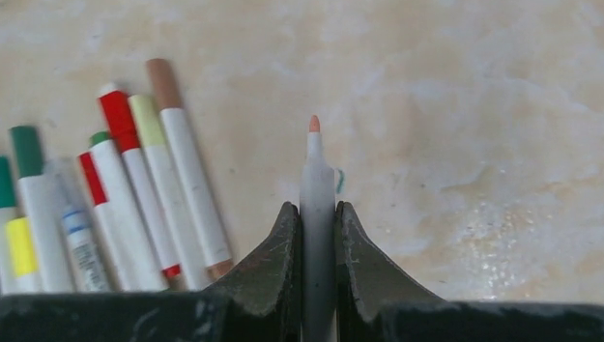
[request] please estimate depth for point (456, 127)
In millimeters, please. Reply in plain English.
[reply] The camera sees point (456, 127) at a depth of 211mm.
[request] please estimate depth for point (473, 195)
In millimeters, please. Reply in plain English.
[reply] The camera sees point (473, 195) at a depth of 207mm.
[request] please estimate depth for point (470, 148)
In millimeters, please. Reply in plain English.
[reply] The camera sees point (470, 148) at a depth of 209mm.
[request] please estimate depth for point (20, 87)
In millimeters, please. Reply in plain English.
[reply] The camera sees point (20, 87) at a depth of 257mm.
